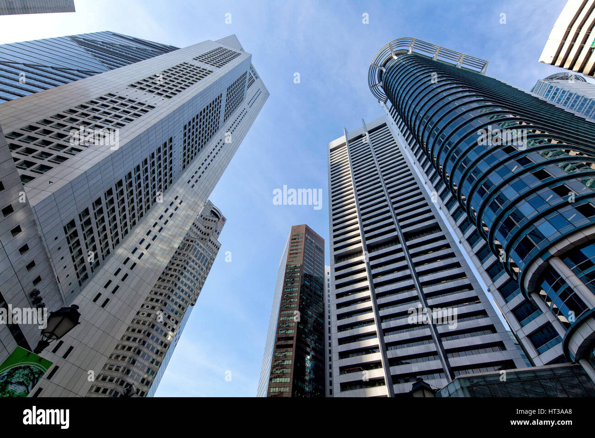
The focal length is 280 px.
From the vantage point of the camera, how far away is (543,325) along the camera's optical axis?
103 ft

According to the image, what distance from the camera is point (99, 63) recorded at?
6462 centimetres

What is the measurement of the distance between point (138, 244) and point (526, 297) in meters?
57.1

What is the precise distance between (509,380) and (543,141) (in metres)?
30.0

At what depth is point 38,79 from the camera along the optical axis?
1911 inches

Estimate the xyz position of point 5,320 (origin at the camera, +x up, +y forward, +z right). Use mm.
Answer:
(-7282, 19828, -20990)

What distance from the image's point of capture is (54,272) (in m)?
27.8

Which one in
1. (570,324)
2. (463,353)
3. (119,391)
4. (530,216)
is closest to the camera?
(570,324)

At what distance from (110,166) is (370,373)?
50.9 meters

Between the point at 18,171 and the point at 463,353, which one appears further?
the point at 463,353

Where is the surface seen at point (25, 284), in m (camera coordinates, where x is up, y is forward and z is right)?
(-5.35, 22.47, -22.11)

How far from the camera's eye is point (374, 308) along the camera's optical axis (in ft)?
186

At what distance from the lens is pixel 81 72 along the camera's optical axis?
5753 centimetres

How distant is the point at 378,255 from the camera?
6812 cm

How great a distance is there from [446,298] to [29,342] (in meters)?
58.1

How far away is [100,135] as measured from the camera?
38000 millimetres

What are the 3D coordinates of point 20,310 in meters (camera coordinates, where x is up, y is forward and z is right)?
(-7.03, 21.27, -21.35)

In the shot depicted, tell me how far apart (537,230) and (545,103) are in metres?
78.1

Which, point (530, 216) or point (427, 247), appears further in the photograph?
point (427, 247)

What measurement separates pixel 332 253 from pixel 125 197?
5018 cm

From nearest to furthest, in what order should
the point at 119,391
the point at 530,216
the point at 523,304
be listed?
the point at 530,216
the point at 523,304
the point at 119,391

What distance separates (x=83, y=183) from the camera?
3241cm

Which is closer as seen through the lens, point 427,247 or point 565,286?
point 565,286
